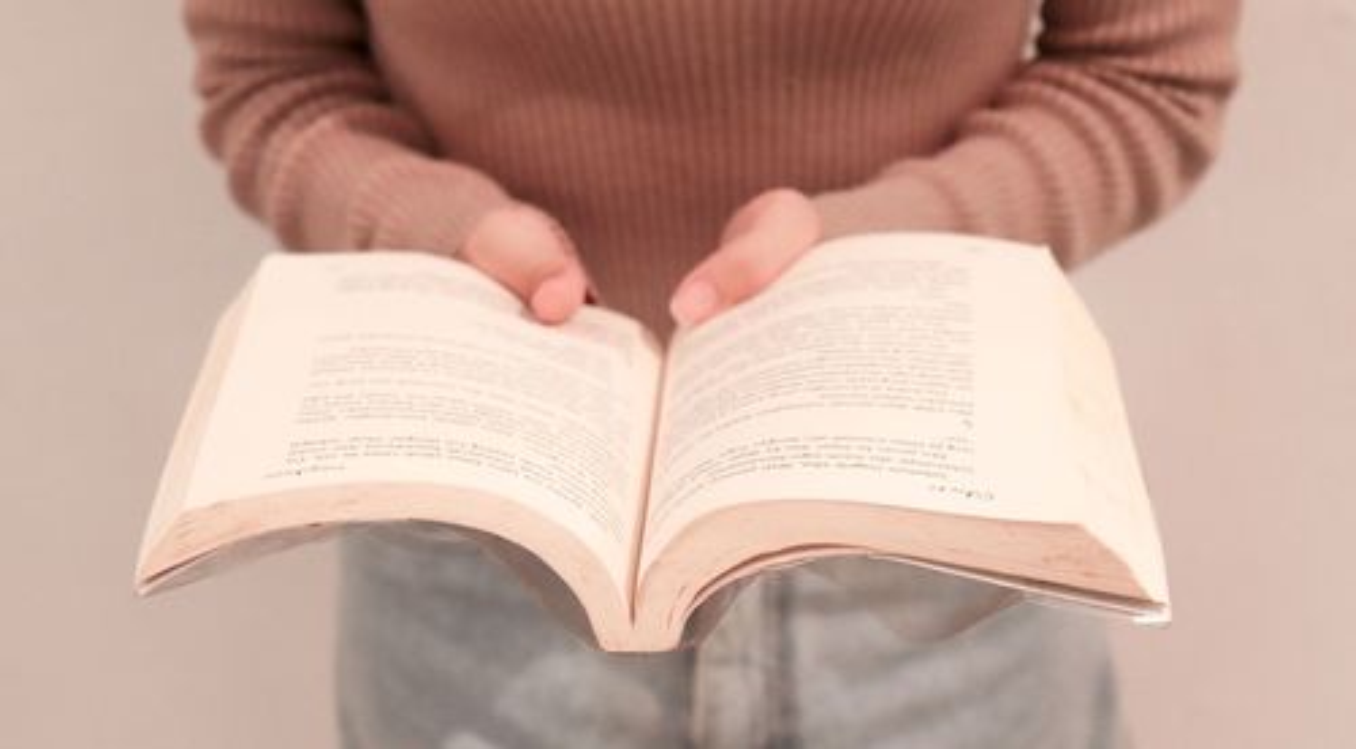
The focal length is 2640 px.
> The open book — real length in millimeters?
249 mm
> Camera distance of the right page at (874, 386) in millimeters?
695 mm
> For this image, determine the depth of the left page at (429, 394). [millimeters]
705 mm
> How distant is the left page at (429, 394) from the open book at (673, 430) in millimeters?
68 mm
